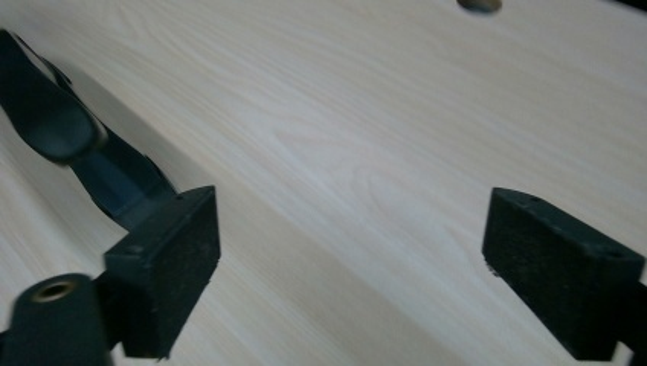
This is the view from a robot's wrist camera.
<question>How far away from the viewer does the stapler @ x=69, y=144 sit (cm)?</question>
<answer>About 17.3 cm.</answer>
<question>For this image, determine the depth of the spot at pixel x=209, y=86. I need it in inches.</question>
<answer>I'd say 12.4 in.</answer>
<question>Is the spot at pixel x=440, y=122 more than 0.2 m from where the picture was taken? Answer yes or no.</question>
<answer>Yes.</answer>
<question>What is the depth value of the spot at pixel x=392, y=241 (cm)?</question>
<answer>Close to 23.9 cm.</answer>
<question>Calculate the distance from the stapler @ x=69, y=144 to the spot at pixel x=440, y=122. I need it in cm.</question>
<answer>Roughly 26.4 cm.</answer>
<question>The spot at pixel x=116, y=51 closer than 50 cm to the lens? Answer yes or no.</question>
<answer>Yes.</answer>
